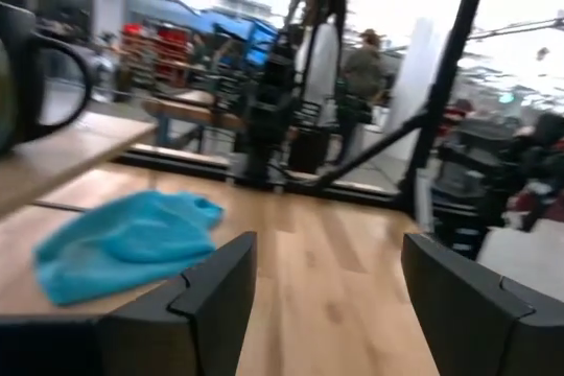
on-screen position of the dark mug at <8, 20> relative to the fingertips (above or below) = Above
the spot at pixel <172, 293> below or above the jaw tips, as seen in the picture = Below
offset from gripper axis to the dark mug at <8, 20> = Left: 20.8cm / up: 8.6cm
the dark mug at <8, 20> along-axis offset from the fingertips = 15.2cm
